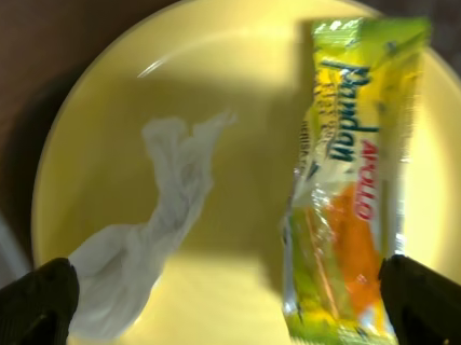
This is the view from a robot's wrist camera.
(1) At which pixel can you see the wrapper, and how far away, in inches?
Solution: (352, 182), 5.4 inches
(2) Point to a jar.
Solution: Can't see any jar.
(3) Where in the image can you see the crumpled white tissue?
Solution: (148, 231)
